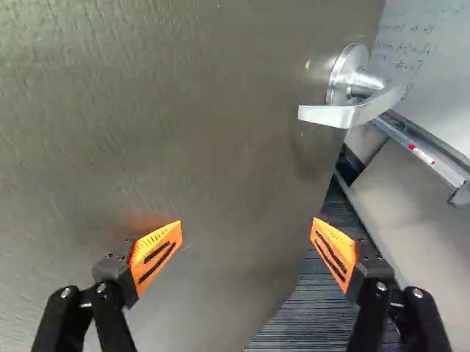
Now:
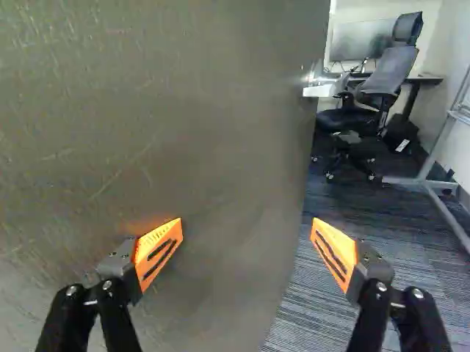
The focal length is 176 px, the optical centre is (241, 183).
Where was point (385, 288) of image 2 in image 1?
on the gripper
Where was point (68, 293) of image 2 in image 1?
on the gripper
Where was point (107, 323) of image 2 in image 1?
on the gripper
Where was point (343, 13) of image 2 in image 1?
out of view
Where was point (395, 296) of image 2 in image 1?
on the gripper
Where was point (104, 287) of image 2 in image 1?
on the gripper
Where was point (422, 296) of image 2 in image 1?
on the gripper
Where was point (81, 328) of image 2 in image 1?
on the gripper
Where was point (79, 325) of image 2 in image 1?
on the gripper
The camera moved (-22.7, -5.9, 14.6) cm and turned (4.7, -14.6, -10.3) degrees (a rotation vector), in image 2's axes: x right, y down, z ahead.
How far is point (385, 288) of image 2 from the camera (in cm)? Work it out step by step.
Match in image 1: it moves with the camera, so can't triangulate
Depth ≈ 10.3 cm
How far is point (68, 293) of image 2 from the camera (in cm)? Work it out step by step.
Match in image 1: it moves with the camera, so can't triangulate
Depth ≈ 9.7 cm
